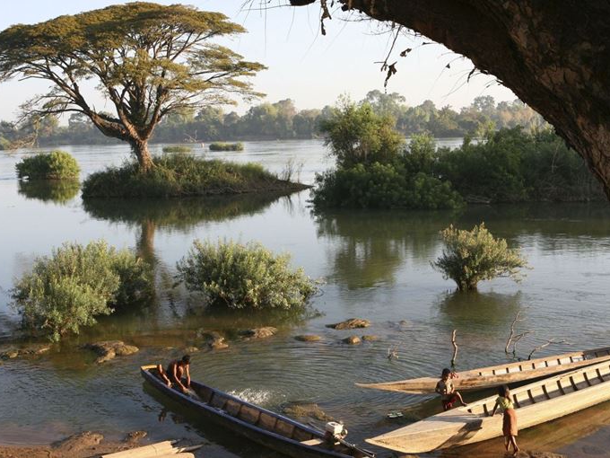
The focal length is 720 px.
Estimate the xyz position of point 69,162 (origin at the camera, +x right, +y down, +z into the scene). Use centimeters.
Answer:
(-2070, -588, 6393)

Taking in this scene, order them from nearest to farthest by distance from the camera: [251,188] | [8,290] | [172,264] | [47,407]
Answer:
[47,407] < [8,290] < [172,264] < [251,188]

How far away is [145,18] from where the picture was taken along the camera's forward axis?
43.1 m

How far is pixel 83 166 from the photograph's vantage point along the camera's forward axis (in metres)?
79.7

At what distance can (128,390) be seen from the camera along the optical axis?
1327 centimetres

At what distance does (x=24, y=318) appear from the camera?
1733 cm

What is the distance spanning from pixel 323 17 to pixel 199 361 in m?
12.2

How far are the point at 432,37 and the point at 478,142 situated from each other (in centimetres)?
4307

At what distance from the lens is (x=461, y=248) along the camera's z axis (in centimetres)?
1961

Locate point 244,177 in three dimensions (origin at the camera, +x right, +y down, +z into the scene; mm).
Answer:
(-4253, -3630, 50752)

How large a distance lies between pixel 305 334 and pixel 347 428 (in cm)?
525

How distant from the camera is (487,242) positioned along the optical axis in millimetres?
19494

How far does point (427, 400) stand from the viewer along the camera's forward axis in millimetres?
12253

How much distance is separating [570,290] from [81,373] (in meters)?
12.9

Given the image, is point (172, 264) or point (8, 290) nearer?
point (8, 290)

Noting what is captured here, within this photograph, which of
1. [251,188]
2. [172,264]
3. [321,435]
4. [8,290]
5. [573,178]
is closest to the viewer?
[321,435]

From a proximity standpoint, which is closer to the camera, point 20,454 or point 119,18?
point 20,454

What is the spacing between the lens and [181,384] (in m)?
12.2

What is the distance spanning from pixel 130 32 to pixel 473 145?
71.9ft

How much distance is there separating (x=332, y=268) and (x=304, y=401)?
1167cm

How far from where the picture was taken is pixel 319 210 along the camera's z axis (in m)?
39.7

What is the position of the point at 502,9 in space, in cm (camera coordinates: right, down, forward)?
(79, -88, 286)

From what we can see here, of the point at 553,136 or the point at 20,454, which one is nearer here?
the point at 20,454
